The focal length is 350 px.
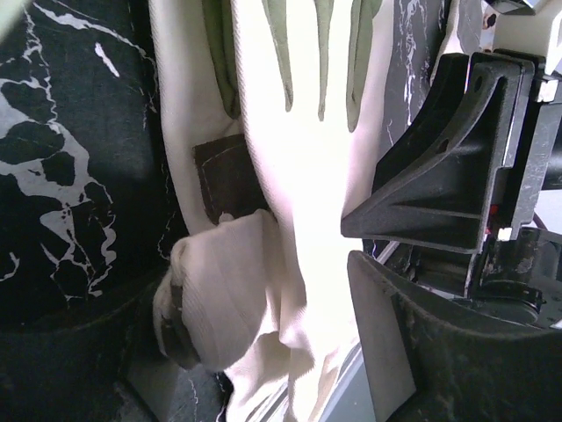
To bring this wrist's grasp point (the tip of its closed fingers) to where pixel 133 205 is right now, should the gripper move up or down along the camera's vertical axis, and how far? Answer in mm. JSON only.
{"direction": "up", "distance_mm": 22}

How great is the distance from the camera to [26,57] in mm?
94

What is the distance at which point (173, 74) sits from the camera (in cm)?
12.1

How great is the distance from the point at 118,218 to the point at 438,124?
7.21 inches

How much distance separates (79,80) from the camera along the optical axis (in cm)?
10.5

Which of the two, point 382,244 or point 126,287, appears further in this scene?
point 382,244

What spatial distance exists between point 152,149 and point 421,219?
151mm

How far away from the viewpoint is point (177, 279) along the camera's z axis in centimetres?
11.1

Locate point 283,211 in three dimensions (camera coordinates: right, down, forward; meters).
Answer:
(0.004, -0.001, 0.151)

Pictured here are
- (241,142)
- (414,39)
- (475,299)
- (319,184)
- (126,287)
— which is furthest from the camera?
(475,299)

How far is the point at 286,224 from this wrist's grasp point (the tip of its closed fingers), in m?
0.016

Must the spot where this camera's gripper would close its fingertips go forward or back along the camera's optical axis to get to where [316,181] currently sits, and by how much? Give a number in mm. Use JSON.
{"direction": "forward", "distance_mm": 32}

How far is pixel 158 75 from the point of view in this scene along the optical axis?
0.125 meters

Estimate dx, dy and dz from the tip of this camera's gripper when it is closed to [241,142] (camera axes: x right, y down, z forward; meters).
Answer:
(-0.013, -0.050, 0.002)

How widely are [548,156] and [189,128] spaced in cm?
17.7

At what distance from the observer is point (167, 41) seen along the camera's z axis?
0.382 feet

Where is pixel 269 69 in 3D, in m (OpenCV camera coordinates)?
(-0.002, -0.055, 0.131)

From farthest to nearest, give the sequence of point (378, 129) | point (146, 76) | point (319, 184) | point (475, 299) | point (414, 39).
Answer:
point (475, 299), point (414, 39), point (378, 129), point (319, 184), point (146, 76)

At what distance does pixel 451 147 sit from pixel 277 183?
9.5 centimetres

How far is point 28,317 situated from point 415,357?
11.2 cm

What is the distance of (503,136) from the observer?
0.169 meters

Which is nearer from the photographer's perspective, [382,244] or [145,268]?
[145,268]

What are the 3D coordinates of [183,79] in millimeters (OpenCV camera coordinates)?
(-33, -49, 125)

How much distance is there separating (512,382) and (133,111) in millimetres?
125

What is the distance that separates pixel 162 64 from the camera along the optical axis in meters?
0.118

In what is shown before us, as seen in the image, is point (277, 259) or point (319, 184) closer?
point (277, 259)

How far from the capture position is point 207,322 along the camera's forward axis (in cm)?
11.3
